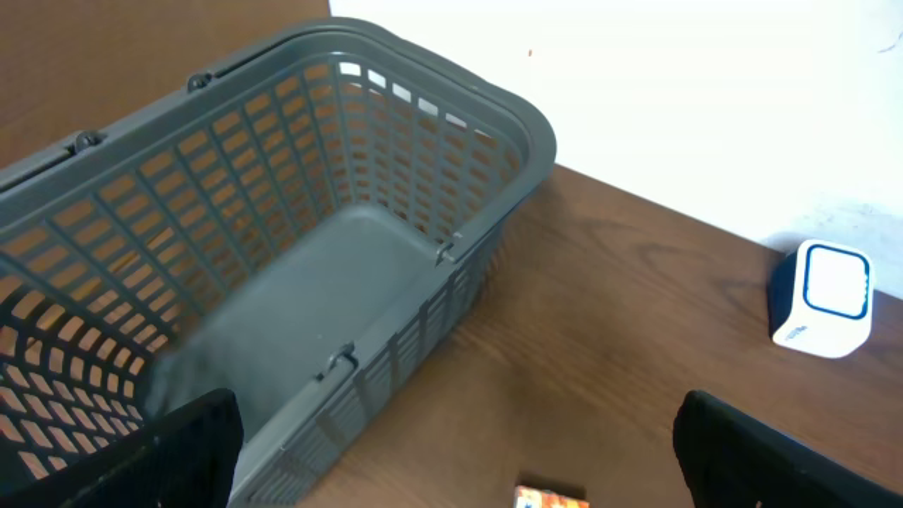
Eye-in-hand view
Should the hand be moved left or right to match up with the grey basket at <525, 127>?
From what I can see, right.
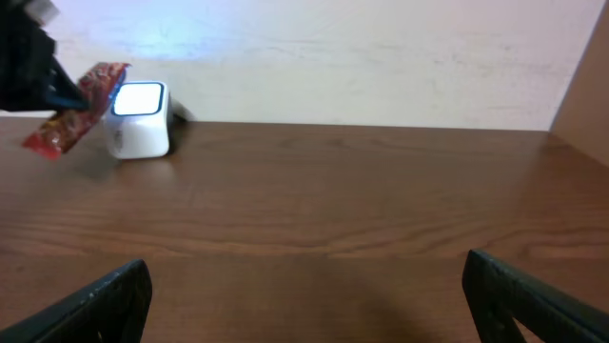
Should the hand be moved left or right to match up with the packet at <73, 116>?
From what I can see, left.
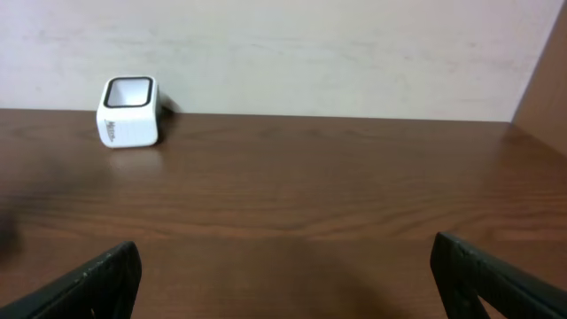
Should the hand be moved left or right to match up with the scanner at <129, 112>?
From what I can see, left.
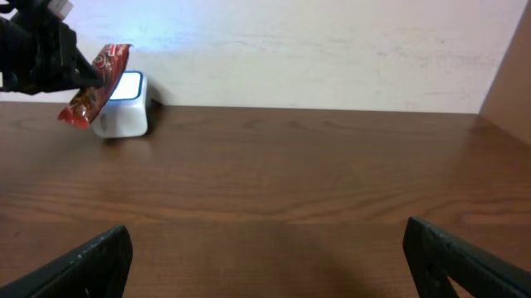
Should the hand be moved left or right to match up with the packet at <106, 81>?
From what I can see, left.
